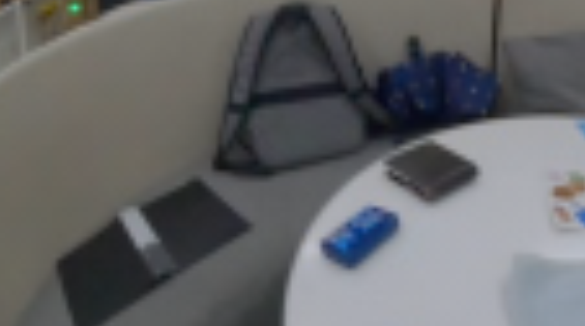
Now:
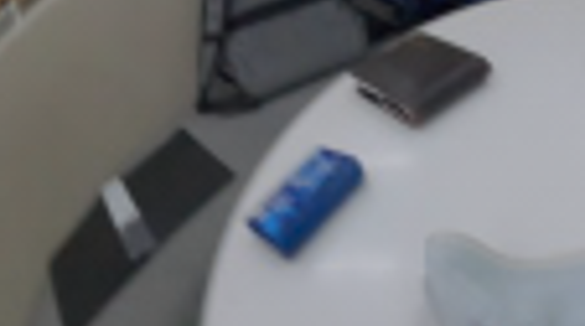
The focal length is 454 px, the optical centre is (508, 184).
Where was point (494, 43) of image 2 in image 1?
[479, 155]
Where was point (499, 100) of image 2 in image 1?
[483, 192]
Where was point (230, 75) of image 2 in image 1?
[248, 143]
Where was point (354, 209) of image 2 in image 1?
[392, 246]
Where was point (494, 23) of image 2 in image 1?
[476, 140]
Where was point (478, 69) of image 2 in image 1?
[469, 171]
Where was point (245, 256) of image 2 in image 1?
[318, 265]
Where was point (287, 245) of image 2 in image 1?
[350, 261]
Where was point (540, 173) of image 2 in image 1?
[508, 236]
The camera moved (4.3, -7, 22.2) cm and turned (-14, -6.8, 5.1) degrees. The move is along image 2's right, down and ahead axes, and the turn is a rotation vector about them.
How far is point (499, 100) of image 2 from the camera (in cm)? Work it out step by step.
Same point in image 1: (483, 192)
Lens distortion: small
With the camera's turn undone = (483, 192) rotated by (14, 6.8, -5.1) degrees = (533, 79)
Disparity in x = 533 - 499 = 34 px
Pixels from centre = 533 - 508 = 25 px
Depth = (focal length * move right - pixels from centre * move ahead) / disparity = (454 * 4.3 - 25 * 22.2) / 34 = (1952.2 - 555) / 34 = 1397.2 / 34 = 41.1 cm
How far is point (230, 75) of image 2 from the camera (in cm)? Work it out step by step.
Same point in image 1: (248, 143)
Lens distortion: too large to triangulate
Depth by eye ≈ 83.5 cm
